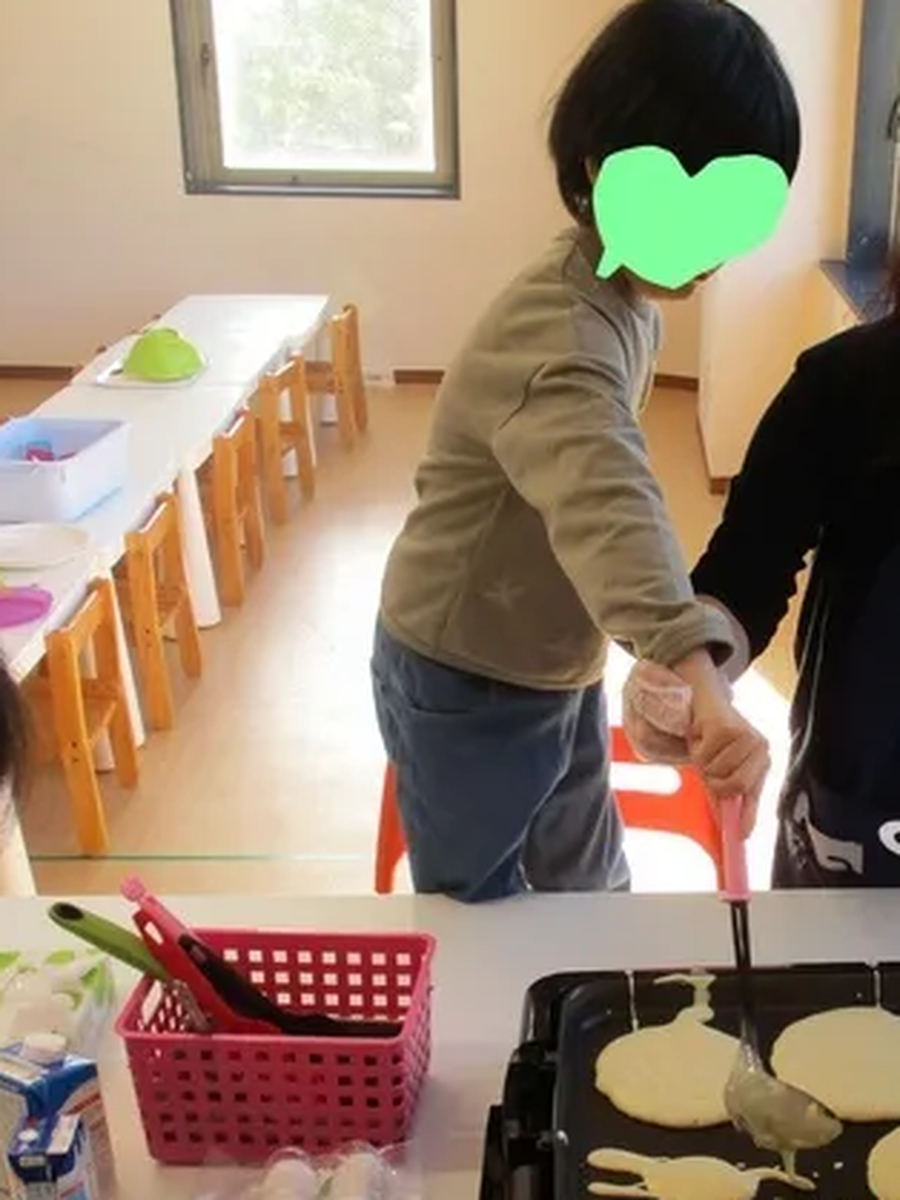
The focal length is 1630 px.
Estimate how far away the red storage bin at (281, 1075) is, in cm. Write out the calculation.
Edge pixels: (116, 1031), (431, 1031)
Actual span: about 21.6 cm
Span in pixels = 431 - 116 = 315 px
Depth = focal length * actual span / span in pixels = 1630 * 21.6 / 315 = 111.8 cm
